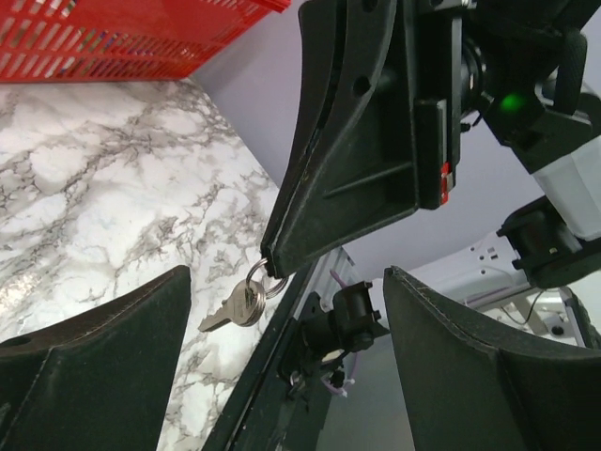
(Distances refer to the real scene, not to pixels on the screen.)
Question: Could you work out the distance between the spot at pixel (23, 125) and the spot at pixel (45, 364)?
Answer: They're about 0.443 m apart.

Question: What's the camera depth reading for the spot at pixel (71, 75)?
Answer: 0.454 m, roughly.

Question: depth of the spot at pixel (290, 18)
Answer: 0.671 m.

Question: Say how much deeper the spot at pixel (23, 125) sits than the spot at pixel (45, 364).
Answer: Roughly 0.332 m.

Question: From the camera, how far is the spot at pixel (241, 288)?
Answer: Looks like 0.149 m.

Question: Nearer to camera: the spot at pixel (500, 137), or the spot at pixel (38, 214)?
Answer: The spot at pixel (500, 137) is in front.

